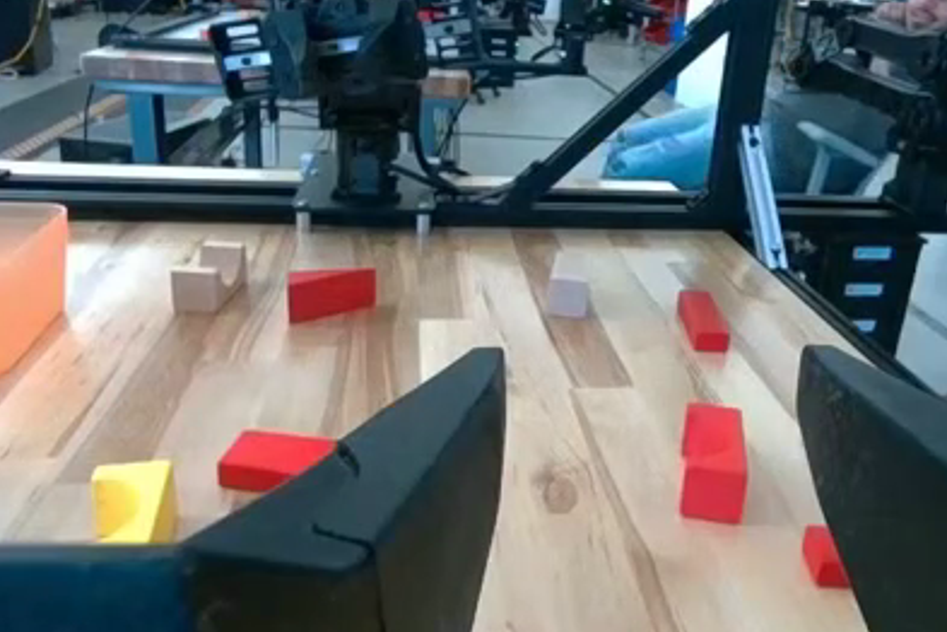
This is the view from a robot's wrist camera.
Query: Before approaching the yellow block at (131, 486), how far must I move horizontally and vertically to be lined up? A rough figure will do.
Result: left: 20 cm / down: 15 cm
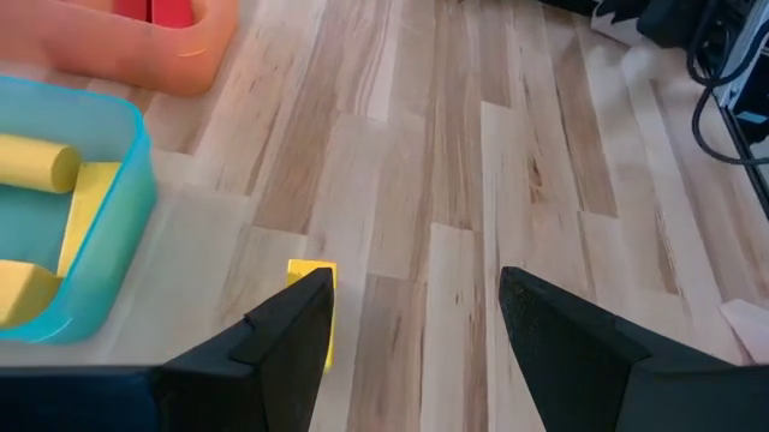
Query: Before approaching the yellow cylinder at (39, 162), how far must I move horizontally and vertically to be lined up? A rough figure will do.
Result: left: 21 cm / up: 1 cm
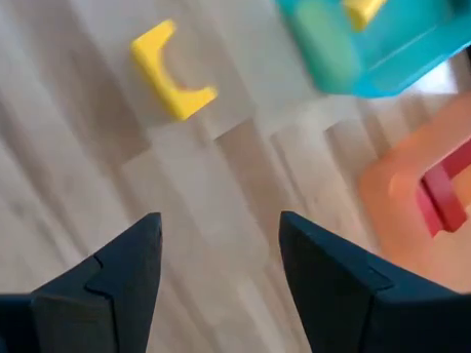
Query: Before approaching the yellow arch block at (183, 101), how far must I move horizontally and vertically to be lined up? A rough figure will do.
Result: left: 2 cm / up: 2 cm
